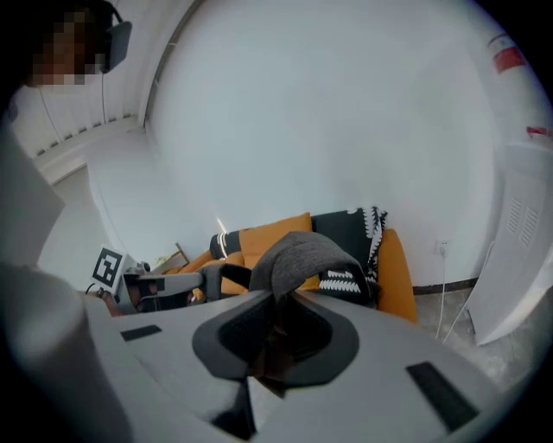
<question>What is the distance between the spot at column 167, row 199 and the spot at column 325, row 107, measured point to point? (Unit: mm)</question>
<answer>They're about 2005 mm apart.</answer>
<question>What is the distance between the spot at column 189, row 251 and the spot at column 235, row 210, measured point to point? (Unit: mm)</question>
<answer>They're about 1210 mm apart.</answer>
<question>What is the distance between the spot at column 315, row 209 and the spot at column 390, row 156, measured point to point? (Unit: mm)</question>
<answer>They're about 426 mm apart.</answer>
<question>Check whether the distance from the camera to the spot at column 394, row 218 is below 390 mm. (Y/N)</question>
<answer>N.</answer>
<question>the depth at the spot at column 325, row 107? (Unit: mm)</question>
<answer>425 mm, roughly.</answer>
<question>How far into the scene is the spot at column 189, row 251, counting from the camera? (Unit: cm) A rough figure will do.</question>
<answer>Looks like 161 cm.</answer>
